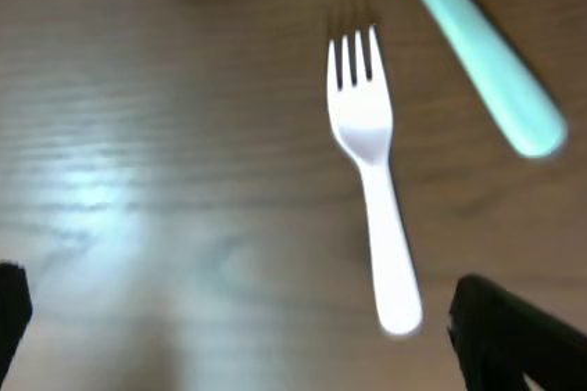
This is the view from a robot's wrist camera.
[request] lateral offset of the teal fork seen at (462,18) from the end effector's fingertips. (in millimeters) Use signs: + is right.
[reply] 86
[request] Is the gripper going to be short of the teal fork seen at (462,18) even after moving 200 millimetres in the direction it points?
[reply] nope
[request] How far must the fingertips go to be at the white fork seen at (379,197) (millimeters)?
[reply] 126
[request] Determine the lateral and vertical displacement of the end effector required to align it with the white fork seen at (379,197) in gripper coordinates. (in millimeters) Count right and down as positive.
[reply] (64, 37)
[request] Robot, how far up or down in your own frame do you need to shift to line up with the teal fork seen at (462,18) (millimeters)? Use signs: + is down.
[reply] -42
